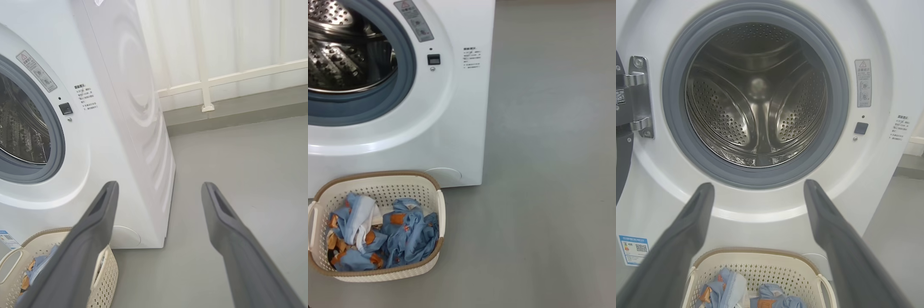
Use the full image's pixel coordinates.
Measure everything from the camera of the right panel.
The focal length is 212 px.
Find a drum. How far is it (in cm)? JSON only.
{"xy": [756, 94], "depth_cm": 40.1}
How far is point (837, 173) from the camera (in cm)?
44.8
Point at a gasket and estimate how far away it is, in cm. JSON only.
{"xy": [679, 129], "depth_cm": 39.4}
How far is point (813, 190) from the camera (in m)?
0.096
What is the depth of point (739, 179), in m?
0.456
